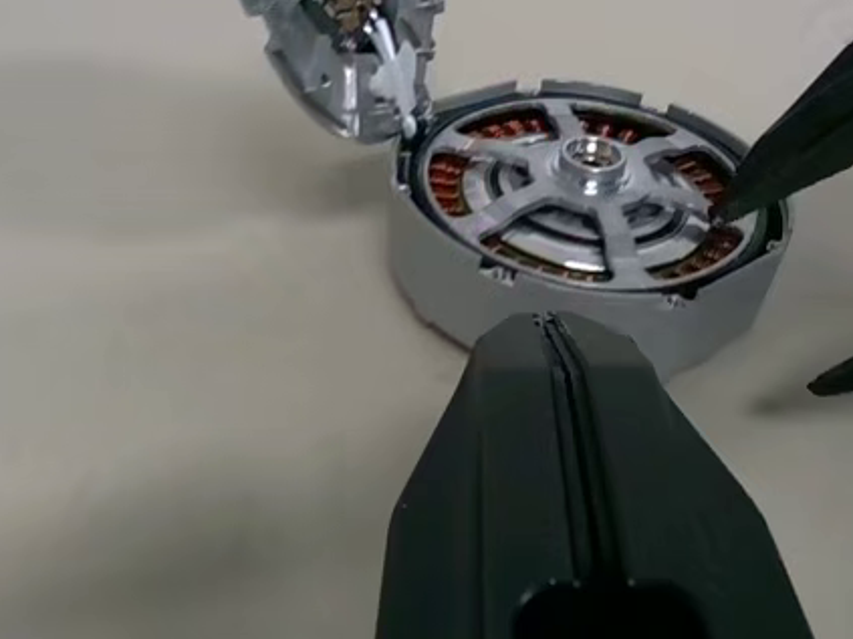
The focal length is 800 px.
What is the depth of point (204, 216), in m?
0.203
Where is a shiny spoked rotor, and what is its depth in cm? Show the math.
Position in the image: (571, 190)
Opposite edges: (418, 162), (759, 223)
Size in pixels = sqrt((759 - 418)^2 + (223 - 162)^2) = 346 px
Real size ≈ 7.9 cm
Depth = focal length * real size / size in pixels = 800 * 7.9 / 346 = 18.3 cm
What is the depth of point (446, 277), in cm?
17.0
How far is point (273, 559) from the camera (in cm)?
13.4
